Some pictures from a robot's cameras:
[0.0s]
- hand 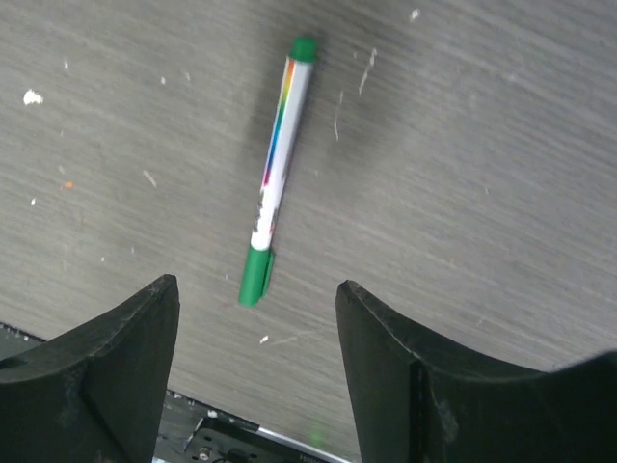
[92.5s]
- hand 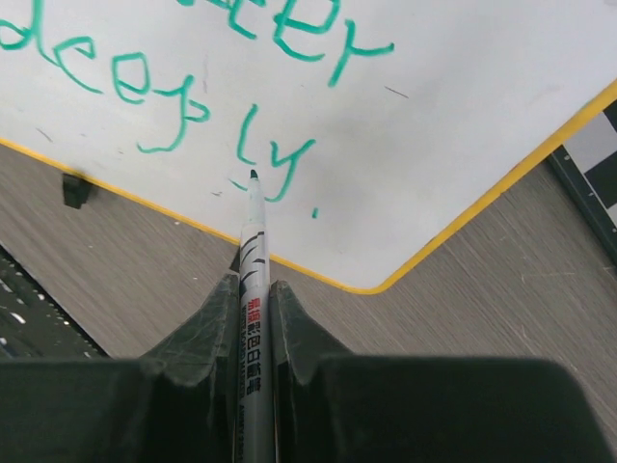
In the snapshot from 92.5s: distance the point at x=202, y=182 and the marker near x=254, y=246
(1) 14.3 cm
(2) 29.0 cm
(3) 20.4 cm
1
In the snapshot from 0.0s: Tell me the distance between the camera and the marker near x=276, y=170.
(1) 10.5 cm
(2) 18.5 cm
2
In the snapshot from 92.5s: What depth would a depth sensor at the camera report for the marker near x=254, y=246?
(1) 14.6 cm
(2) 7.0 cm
1
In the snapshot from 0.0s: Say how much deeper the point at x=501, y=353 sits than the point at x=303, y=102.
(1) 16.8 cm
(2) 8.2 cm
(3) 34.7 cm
2
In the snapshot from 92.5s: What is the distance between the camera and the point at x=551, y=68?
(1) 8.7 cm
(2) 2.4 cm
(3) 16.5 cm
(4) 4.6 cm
3
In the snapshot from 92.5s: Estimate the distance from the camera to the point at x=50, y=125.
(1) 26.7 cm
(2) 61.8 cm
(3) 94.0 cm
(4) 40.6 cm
1
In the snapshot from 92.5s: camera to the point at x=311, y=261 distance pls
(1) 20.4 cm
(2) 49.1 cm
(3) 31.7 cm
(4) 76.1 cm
3
